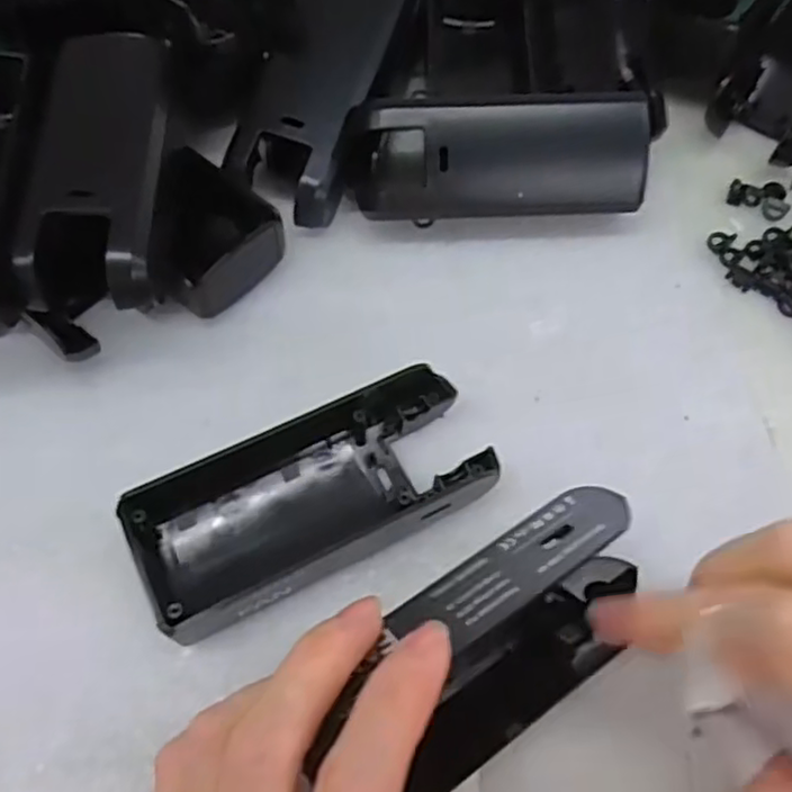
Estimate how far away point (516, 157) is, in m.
0.264
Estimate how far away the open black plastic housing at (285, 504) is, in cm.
23.1
